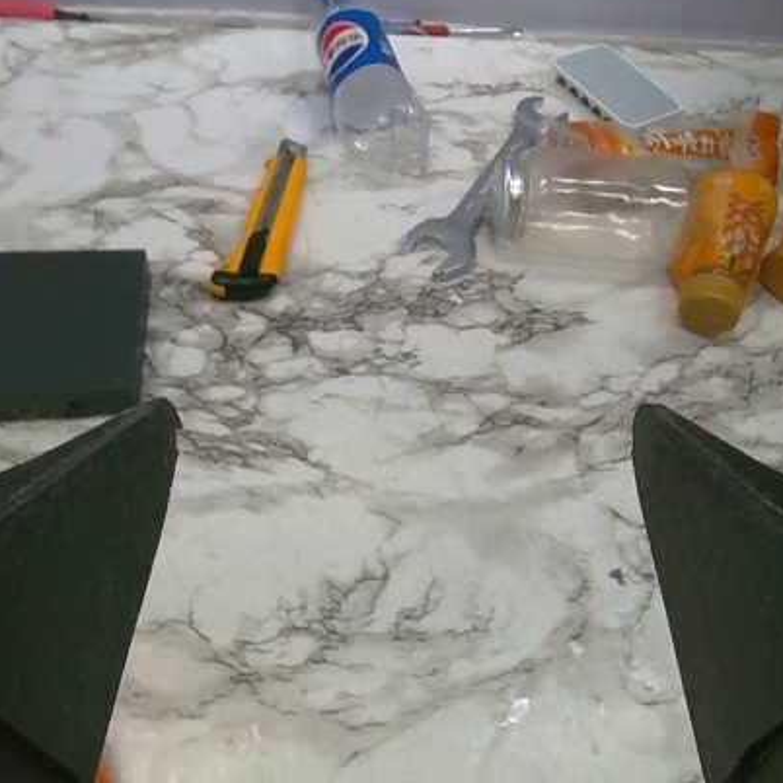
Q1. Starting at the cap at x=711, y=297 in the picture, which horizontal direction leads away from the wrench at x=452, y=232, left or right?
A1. right

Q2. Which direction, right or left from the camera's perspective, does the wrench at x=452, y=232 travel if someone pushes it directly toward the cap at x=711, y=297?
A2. right

